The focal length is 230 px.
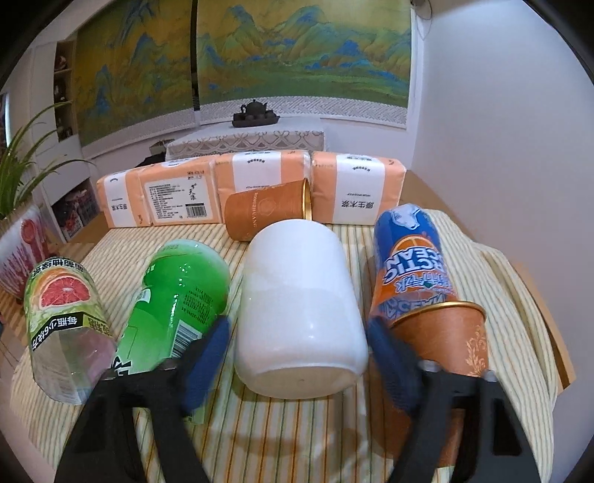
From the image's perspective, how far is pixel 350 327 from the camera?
102 millimetres

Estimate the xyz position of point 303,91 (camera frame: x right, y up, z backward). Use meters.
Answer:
(0.037, 1.112, -1.250)

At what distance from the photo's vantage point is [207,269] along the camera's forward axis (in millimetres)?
147

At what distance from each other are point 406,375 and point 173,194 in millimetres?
308

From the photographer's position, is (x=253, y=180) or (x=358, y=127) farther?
(x=358, y=127)

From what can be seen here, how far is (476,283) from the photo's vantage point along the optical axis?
7.94 inches

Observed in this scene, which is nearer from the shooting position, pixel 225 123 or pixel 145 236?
pixel 145 236

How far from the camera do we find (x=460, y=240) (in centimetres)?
26.5

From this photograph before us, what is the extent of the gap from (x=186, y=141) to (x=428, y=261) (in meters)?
1.081

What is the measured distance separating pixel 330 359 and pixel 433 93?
1.657 metres

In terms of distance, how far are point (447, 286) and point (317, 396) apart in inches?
4.13

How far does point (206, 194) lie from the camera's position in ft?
0.869

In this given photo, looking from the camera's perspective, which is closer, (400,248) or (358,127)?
(400,248)

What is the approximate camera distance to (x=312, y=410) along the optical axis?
0.123 m

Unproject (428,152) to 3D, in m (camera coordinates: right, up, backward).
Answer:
(0.874, 0.695, -1.230)

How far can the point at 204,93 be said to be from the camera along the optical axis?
1.242 meters

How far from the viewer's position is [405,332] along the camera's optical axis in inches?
4.21

